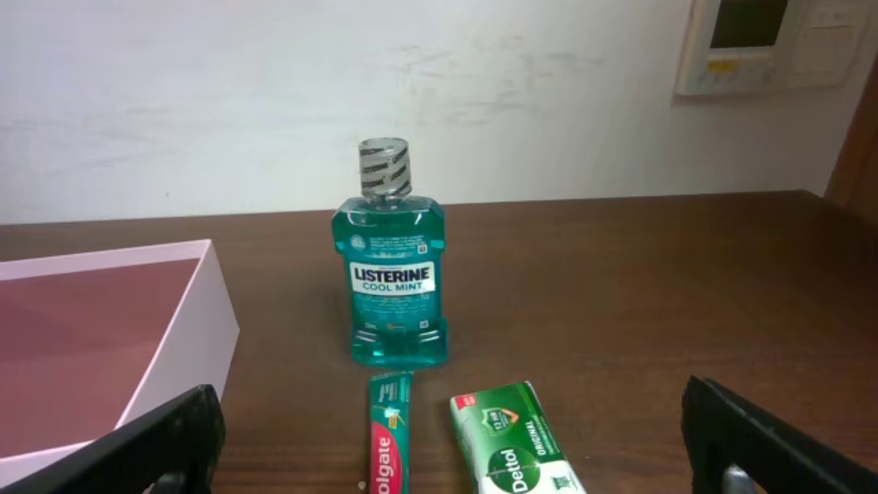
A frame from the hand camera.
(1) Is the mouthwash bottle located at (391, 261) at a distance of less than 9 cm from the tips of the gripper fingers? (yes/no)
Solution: No
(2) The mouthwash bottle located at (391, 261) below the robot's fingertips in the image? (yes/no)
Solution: No
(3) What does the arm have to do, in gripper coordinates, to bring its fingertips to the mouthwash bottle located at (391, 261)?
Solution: Left: 3.1 cm / down: 6.8 cm / forward: 20.5 cm
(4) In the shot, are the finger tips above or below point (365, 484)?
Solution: Above
